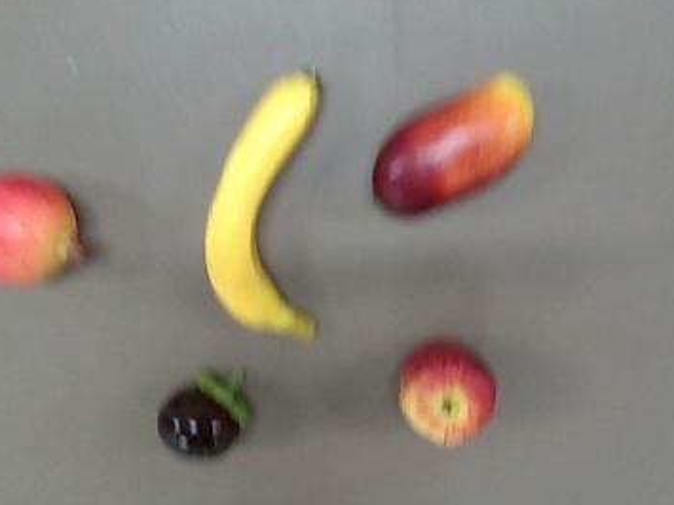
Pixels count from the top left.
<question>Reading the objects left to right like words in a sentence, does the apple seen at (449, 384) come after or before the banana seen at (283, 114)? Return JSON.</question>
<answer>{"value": "after"}</answer>
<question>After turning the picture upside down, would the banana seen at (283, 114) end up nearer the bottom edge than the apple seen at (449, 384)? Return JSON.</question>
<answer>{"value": "yes"}</answer>
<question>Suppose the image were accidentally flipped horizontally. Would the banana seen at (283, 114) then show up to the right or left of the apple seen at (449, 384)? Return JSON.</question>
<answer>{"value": "right"}</answer>
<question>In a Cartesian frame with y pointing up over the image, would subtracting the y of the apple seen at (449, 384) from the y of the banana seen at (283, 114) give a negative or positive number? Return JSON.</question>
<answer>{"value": "positive"}</answer>
